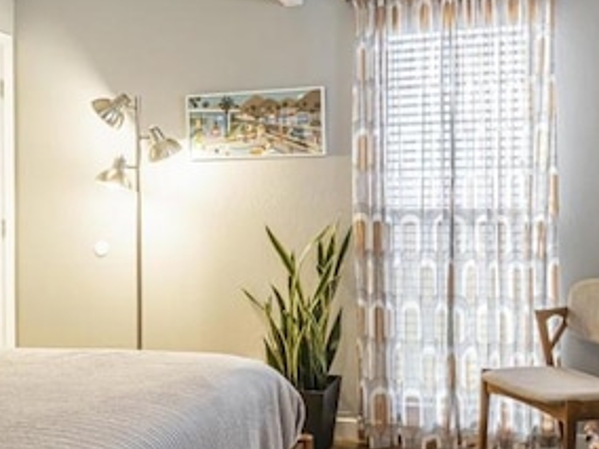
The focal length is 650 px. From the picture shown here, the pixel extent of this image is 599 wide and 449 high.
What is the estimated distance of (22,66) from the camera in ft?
12.2

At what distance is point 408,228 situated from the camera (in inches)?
120

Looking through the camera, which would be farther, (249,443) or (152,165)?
(152,165)

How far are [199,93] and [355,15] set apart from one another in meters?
0.91

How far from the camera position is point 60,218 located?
12.1 feet

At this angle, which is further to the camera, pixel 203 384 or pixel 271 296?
pixel 271 296

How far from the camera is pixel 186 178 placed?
345 centimetres

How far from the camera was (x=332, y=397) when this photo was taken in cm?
307

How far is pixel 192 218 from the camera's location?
3.44 metres

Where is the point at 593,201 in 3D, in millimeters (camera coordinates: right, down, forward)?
(1349, -107, 2824)

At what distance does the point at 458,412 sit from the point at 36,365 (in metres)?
1.87

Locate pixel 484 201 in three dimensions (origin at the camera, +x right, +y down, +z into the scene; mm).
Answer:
(863, -109, 2918)

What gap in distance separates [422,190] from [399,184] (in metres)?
0.12

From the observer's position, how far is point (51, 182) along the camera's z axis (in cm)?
370

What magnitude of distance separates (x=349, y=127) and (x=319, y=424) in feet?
4.62

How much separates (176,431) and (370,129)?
6.31 ft

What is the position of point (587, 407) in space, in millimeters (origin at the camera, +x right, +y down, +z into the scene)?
(1015, 643, 2195)

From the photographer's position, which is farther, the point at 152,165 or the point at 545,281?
the point at 152,165

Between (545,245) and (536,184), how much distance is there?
0.28 metres

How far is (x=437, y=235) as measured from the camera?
9.81ft

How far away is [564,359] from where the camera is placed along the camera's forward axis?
288cm

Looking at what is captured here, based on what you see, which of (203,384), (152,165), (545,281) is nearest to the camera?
(203,384)

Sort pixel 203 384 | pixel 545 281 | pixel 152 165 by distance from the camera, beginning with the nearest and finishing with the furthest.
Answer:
pixel 203 384, pixel 545 281, pixel 152 165
